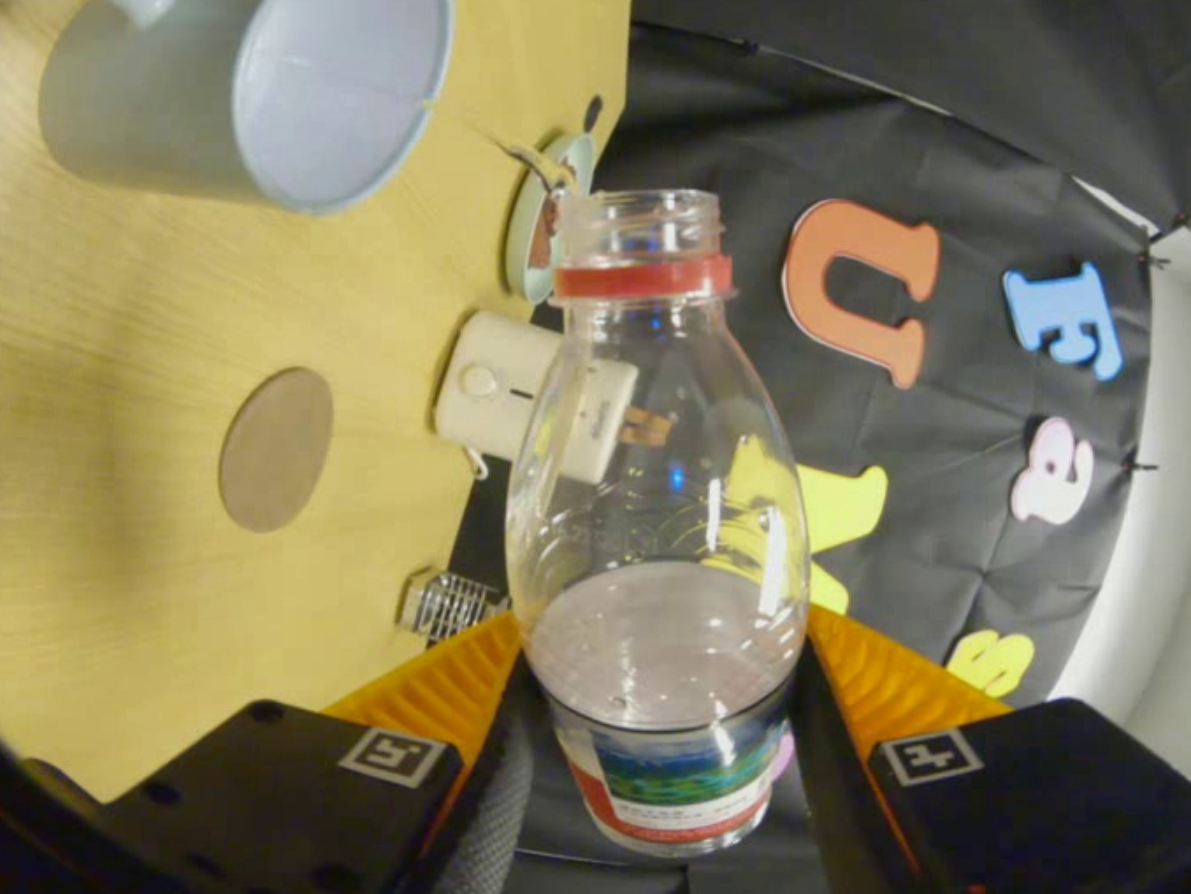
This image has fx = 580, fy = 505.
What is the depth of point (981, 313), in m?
0.988
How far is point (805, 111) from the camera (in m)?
0.929
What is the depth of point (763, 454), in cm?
10.1
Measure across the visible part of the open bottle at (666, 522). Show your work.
Real size ≈ 5.6 cm
Edges: (508, 528), (803, 518)
Size in pixels = √((803 - 508)² + (528 - 518)²) = 295 px
